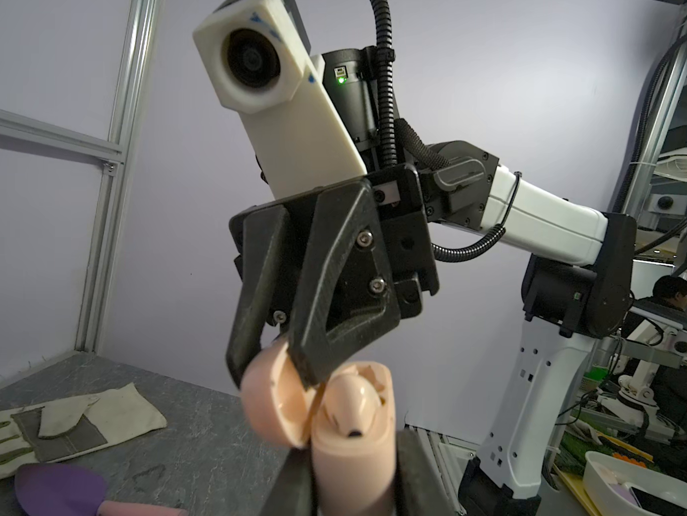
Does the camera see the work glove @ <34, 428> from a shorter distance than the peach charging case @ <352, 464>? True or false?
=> false
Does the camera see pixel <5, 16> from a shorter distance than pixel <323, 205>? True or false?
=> false
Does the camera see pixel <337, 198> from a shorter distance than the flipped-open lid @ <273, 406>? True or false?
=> false
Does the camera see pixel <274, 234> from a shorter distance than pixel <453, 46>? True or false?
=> true
